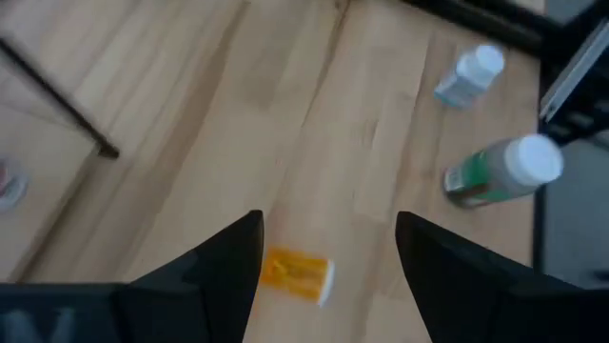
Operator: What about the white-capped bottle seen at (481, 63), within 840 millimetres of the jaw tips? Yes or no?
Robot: Yes
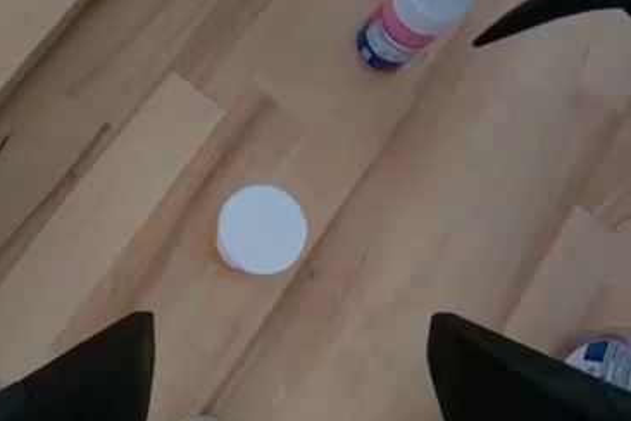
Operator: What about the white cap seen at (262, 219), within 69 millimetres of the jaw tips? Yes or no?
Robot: No
